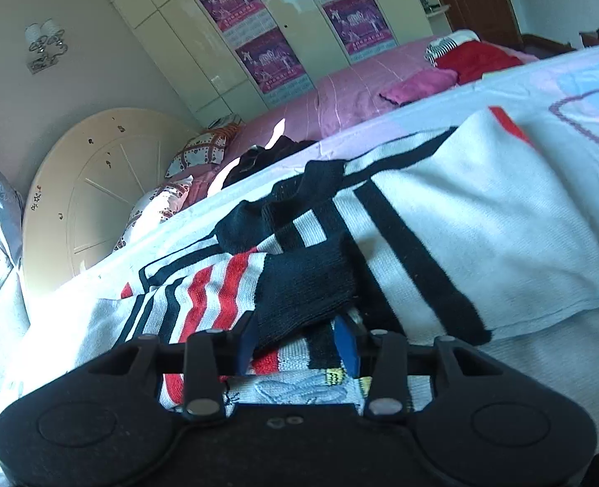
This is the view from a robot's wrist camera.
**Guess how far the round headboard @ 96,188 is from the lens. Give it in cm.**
~123.1 cm

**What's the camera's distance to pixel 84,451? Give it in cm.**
~3.7 cm

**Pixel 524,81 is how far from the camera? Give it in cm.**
~24.9 cm

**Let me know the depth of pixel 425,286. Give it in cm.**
~15.9 cm

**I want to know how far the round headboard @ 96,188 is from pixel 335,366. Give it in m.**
~1.495 m

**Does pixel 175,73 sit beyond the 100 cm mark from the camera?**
yep

